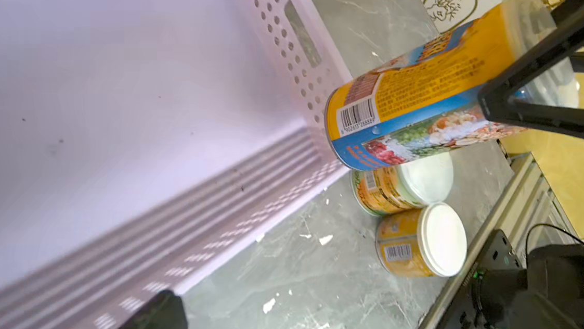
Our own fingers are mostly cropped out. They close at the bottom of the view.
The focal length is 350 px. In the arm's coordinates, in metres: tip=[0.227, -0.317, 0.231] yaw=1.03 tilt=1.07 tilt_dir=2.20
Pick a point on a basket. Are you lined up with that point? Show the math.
Basket: pixel (92, 65)
Going straight down, the gripper lands at: (166, 305)
Gap right in the image ≈ -0.091 m
Gap up in the image ≈ 0.163 m
Image right, in the arm's axes = (cos(yaw), sin(yaw)) = (cos(1.03), sin(1.03)) = (0.515, 0.857)
Image up, in the arm's axes = (-sin(yaw), cos(yaw)) = (-0.857, 0.515)
Move = gap right × image right + gap up × image up = -0.091 × (0.515, 0.857) + 0.163 × (-0.857, 0.515) = (-0.187, 0.006) m
New position = tip + move = (0.227, -0.317) + (-0.187, 0.006) = (0.040, -0.311) m
Length of the move = √((-0.187)² + 0.006²) = 0.187 m
Lined up (within 0.02 m)? 0.187 ≥ 0.02, so no
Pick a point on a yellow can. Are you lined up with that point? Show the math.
Yellow can: pixel (421, 243)
Going straight down, the gripper lands at: (166, 305)
Gap right in the image ≈ 0.207 m
Gap up in the image ≈ 0.050 m
Image right, in the arm's axes = (cos(yaw), sin(yaw)) = (cos(1.03), sin(1.03)) = (0.515, 0.857)
Image up, in the arm's axes = (-sin(yaw), cos(yaw)) = (-0.857, 0.515)
Move = gap right × image right + gap up × image up = 0.207 × (0.515, 0.857) + 0.050 × (-0.857, 0.515) = (0.064, 0.203) m
New position = tip + move = (0.227, -0.317) + (0.064, 0.203) = (0.291, -0.114) m
Length of the move = √(0.064² + 0.203²) = 0.213 m
Lined up (within 0.02 m)? 0.213 ≥ 0.02, so no
